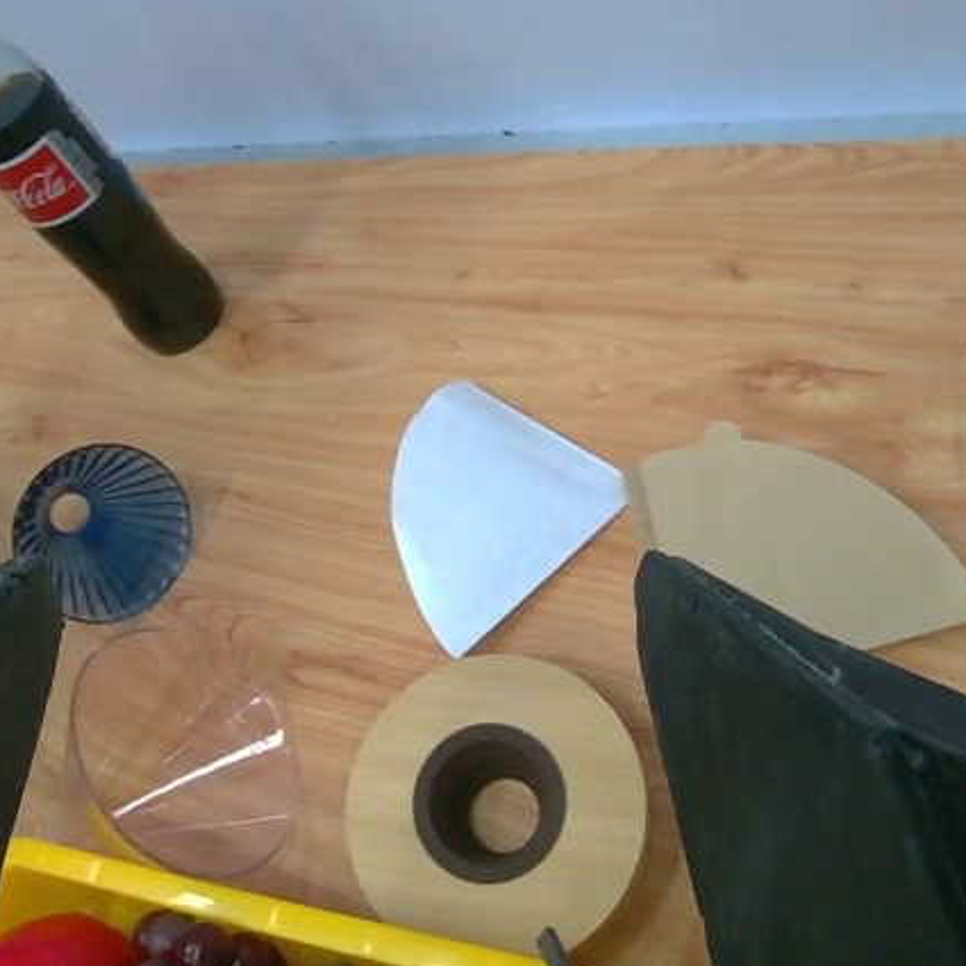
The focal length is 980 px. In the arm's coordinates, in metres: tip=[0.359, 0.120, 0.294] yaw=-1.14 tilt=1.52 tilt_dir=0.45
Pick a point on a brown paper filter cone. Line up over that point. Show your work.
Brown paper filter cone: pixel (805, 537)
Spot straight below the gripper: (634, 930)
Offset right in the image ≈ 0.095 m
Offset up in the image ≈ 0.136 m
Image right, in the arm's axes = (cos(yaw), sin(yaw)) = (cos(-1.14), sin(-1.14)) = (0.418, -0.909)
Image up, in the arm's axes = (-sin(yaw), cos(yaw)) = (0.909, 0.418)
Move = offset right * image right + offset up * image up = 0.095 * (0.418, -0.909) + 0.136 * (0.909, 0.418) = (0.163, -0.030) m
Target = tip + move = (0.359, 0.120) + (0.163, -0.030) = (0.522, 0.090) m
Length of the move = sqrt(0.163^2 + (-0.030)^2) = 0.166 m
Lined up before the move (within 0.02 m)? 0.166 >= 0.02, so no
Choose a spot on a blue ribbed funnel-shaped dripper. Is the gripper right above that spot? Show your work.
Blue ribbed funnel-shaped dripper: pixel (101, 530)
Spot straight below the gripper: (634, 930)
Offset right in the image ≈ -0.242 m
Offset up in the image ≈ 0.213 m
Image right, in the arm's axes = (cos(yaw), sin(yaw)) = (cos(-1.14), sin(-1.14)) = (0.418, -0.909)
Image up, in the arm's axes = (-sin(yaw), cos(yaw)) = (0.909, 0.418)
Move = offset right * image right + offset up * image up = -0.242 * (0.418, -0.909) + 0.213 * (0.909, 0.418) = (0.092, 0.309) m
Target = tip + move = (0.359, 0.120) + (0.092, 0.309) = (0.451, 0.429) m
Length of the move = sqrt(0.092^2 + 0.309^2) = 0.322 m
Lined up (within 0.02 m)? 0.322 >= 0.02, so no
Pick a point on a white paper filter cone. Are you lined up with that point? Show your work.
White paper filter cone: pixel (498, 503)
Spot straight below the gripper: (634, 930)
Offset right in the image ≈ -0.029 m
Offset up in the image ≈ 0.187 m
Image right, in the arm's axes = (cos(yaw), sin(yaw)) = (cos(-1.14), sin(-1.14)) = (0.418, -0.909)
Image up, in the arm's axes = (-sin(yaw), cos(yaw)) = (0.909, 0.418)
Move = offset right * image right + offset up * image up = -0.029 * (0.418, -0.909) + 0.187 * (0.909, 0.418) = (0.158, 0.105) m
Target = tip + move = (0.359, 0.120) + (0.158, 0.105) = (0.517, 0.225) m
Length of the move = sqrt(0.158^2 + 0.105^2) = 0.190 m
Lined up (within 0.02 m)? 0.190 >= 0.02, so no
